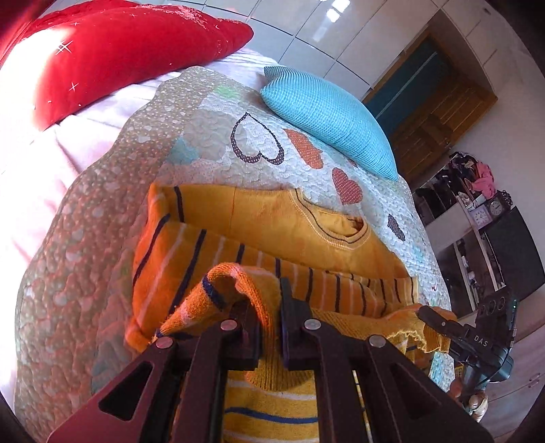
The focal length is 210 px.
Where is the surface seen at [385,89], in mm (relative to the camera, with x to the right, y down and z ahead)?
(1558, -1871, 2046)

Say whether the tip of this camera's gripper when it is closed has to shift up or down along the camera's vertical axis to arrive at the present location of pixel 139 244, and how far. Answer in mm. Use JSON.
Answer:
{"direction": "up", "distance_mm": 20}

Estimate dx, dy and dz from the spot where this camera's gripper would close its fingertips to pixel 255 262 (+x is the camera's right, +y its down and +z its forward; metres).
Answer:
(-0.014, -0.001, 0.072)

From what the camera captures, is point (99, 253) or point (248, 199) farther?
point (248, 199)

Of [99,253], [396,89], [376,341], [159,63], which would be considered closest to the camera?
[376,341]

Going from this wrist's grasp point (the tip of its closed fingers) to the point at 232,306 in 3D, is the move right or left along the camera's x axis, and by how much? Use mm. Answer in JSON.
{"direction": "left", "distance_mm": 19}

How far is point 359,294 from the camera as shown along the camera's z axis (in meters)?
0.237

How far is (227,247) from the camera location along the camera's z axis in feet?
0.646

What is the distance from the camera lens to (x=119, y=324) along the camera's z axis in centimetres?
13.0

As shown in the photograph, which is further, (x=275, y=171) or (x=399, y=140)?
(x=399, y=140)

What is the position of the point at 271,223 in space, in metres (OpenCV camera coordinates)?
(0.002, -0.005, 0.256)

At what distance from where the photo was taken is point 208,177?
26.5cm

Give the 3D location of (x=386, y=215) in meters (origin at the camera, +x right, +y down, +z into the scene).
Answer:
(0.280, -0.030, 0.448)

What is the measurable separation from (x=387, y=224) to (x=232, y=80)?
0.543 metres

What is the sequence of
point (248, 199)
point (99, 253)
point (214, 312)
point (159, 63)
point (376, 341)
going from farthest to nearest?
point (159, 63), point (248, 199), point (99, 253), point (214, 312), point (376, 341)

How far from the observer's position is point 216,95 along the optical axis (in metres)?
0.368

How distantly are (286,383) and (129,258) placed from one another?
0.168 metres

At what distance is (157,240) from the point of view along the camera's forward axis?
0.155m

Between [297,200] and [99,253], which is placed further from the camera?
[297,200]

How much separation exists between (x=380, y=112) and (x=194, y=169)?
3201 mm

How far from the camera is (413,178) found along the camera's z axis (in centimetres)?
207.6

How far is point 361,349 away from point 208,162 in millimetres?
283

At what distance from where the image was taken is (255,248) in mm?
211

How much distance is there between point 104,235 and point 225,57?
852mm

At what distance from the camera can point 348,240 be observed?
0.307 metres

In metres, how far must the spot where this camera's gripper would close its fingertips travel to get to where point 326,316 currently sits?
0.048

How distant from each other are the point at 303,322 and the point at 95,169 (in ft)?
0.856
